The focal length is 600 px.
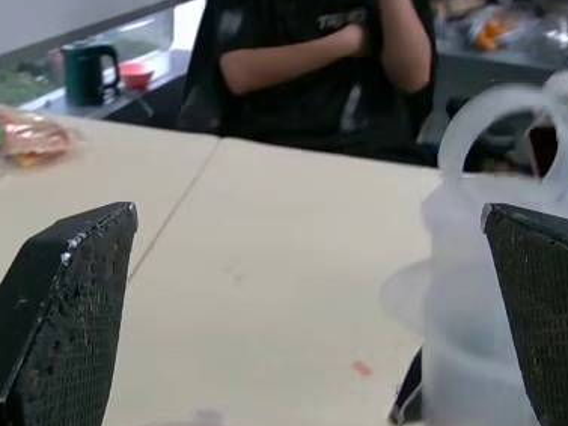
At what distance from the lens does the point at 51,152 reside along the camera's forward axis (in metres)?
0.63

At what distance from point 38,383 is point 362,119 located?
1030mm

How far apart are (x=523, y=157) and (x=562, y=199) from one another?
0.062 feet

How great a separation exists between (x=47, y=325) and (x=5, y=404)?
0.41 inches

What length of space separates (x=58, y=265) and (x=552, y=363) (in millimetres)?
67

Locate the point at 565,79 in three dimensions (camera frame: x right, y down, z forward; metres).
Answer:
(0.091, -0.044, 0.196)

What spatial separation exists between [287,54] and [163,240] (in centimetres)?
57.4

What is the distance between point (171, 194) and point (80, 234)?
535 millimetres

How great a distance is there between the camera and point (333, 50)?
1006mm

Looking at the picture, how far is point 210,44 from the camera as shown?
103.6 centimetres

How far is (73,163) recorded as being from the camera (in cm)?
64.0

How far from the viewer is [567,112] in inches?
7.53

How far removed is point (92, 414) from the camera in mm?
79

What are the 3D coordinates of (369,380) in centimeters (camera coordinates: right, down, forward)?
(5.6, 11.1, 40.7)

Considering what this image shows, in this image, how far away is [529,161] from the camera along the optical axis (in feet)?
0.68

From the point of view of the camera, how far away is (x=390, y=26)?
97.5 cm

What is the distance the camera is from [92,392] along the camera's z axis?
0.258 ft

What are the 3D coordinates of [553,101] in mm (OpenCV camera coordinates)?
(86, -36, 193)
